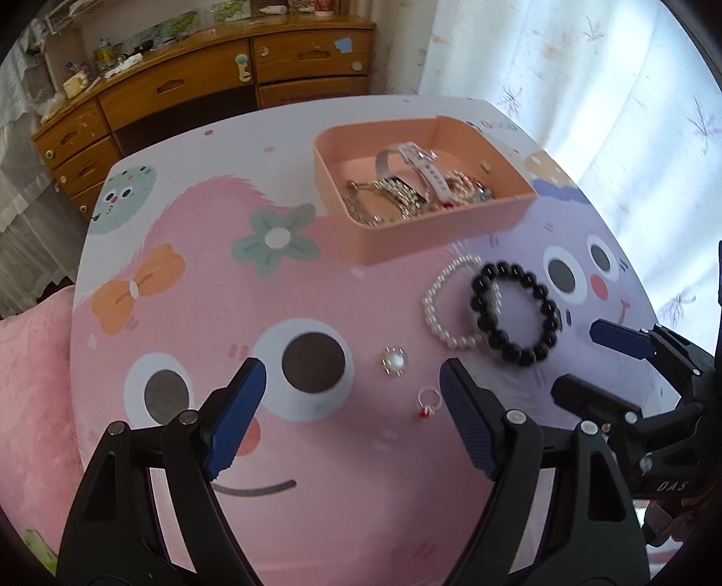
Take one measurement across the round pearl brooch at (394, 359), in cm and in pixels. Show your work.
Real size ≈ 2.0 cm
Opposite edges: (394, 346), (394, 376)
Size in the image = 376 − 346 = 30 px
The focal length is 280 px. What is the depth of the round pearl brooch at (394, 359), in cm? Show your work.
Depth = focal length × real size / size in the image = 280 × 2.0 / 30 = 18.7 cm
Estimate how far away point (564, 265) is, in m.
0.231
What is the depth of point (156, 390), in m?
0.153
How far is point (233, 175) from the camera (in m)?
0.256
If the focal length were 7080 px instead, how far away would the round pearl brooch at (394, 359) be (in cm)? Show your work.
Depth = focal length × real size / size in the image = 7080 × 2.0 / 30 = 472.0 cm
